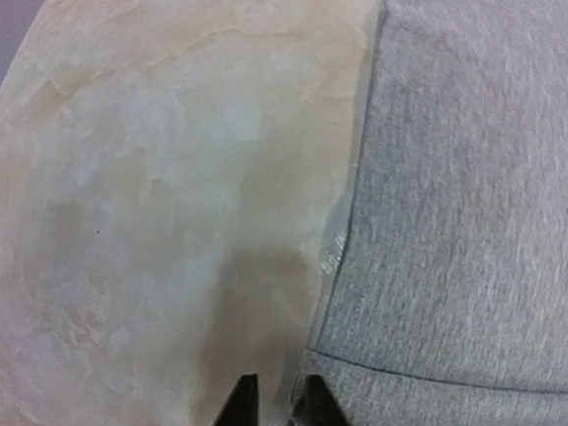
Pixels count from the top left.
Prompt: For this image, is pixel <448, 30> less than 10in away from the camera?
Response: Yes.

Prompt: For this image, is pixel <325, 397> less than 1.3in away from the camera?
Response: No.

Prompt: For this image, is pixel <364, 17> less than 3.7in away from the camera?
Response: No.

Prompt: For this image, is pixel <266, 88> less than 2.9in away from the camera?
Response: No.

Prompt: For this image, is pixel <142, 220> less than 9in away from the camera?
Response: Yes.

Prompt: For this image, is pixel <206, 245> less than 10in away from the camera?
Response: Yes.

